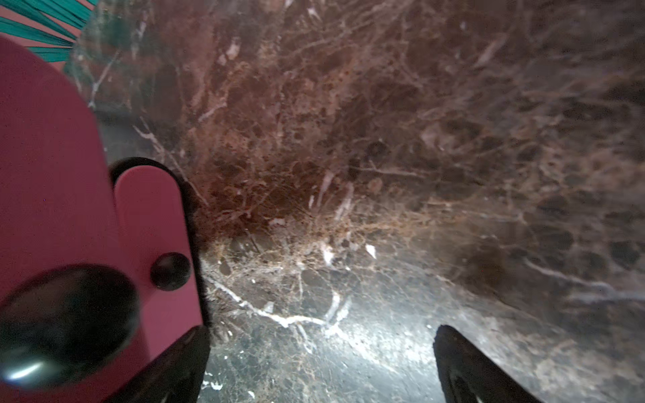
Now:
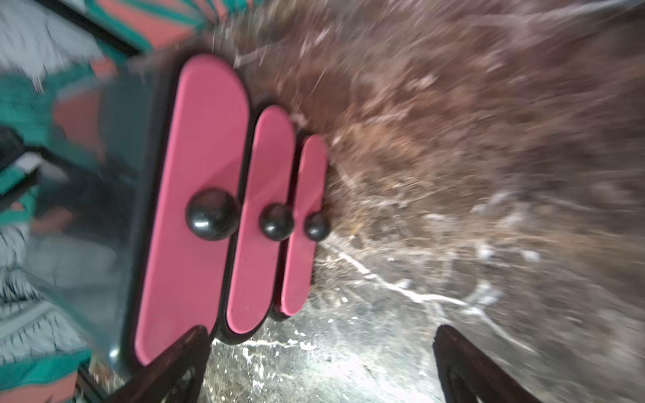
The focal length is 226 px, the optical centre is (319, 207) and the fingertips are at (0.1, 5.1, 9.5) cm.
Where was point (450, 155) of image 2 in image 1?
[273, 140]
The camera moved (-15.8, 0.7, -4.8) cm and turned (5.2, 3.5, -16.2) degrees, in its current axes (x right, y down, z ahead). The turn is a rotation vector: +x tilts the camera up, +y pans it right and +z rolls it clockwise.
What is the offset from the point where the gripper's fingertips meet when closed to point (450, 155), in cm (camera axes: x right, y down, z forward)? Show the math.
Match in image 1: (273, 140)
Lens distortion: small
Without the rotation = (273, 140) rotated by (-5.2, -3.5, 16.2) degrees = (277, 149)
Disparity in x = 277 - 450 = -173 px
Pixels from centre = 277 - 319 = -42 px
Depth = (focal length * move right - pixels from centre * move ahead) / disparity = (226 * (-15.8) - (-42) * (-4.8)) / (-173) = (-3570.8 - 201.6) / (-173) = -3772.4 / (-173) = 21.8 cm
Right of the camera ≈ 12.6 cm
Down from the camera ≈ -4.7 cm
From the fingertips = (right, down, depth) - fingertips = (12.6, -4.7, 21.8) - (0.1, 5.1, 9.5) = (12.5, -9.8, 12.3) cm
If I closed now, would that point be between the fingertips? no
